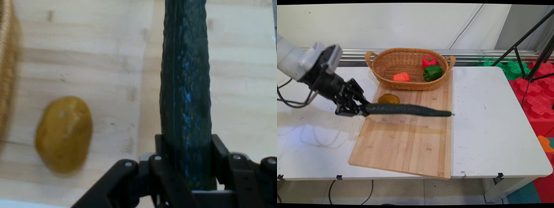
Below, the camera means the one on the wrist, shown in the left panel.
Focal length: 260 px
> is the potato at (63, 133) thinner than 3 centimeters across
No
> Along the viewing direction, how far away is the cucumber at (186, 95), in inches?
About 6.2 inches from the camera.
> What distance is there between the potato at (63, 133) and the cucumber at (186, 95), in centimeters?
18.1 centimeters or so.
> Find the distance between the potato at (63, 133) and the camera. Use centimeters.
Roughly 29.5 centimeters.
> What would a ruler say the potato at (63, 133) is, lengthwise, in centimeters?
Estimated 9.1 centimeters.
